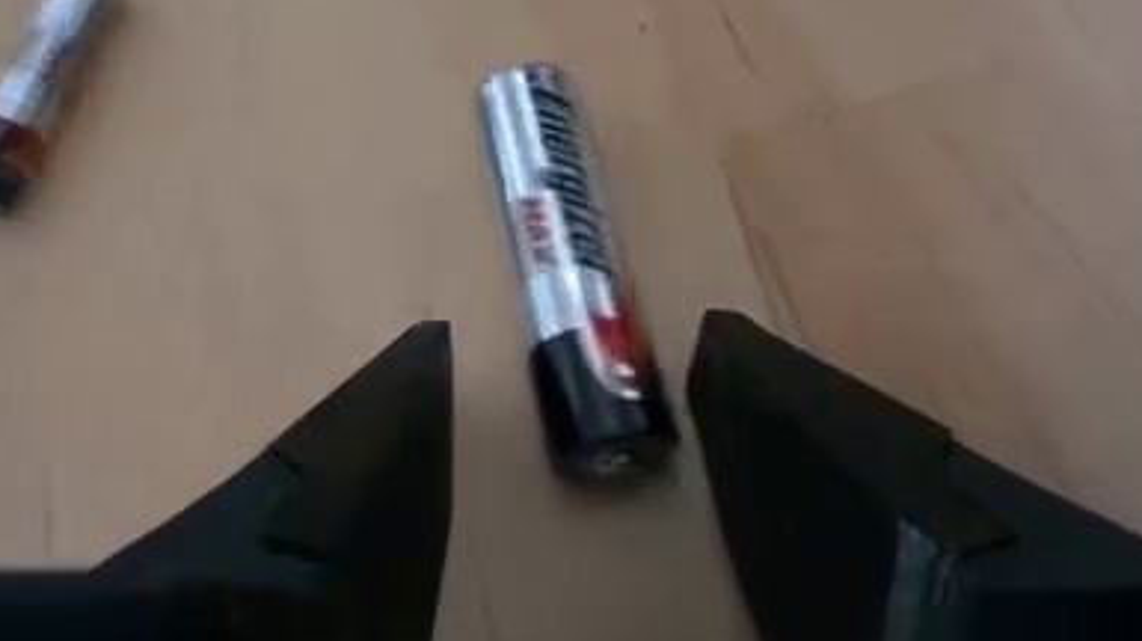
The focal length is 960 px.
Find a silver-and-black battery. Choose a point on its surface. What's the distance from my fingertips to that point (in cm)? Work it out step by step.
Where the fingertips would meet: pixel (564, 366), depth ≈ 11.0 cm
Silver-and-black battery: pixel (565, 262), depth ≈ 10.3 cm
Ahead = object depth - fingertip depth = 10.3 - 11.0 = -0.7 cm
Right of the fingertips ≈ -0.1 cm
Down from the fingertips ≈ -1.2 cm
Total distance = sqrt(ahead^2 + right^2 + down^2) = sqrt((-0.7)^2 + (-0.1)^2 + (-1.2)^2) = 1.4 cm
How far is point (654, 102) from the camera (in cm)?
11.9
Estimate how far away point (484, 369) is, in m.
0.107
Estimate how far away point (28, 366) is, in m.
0.118
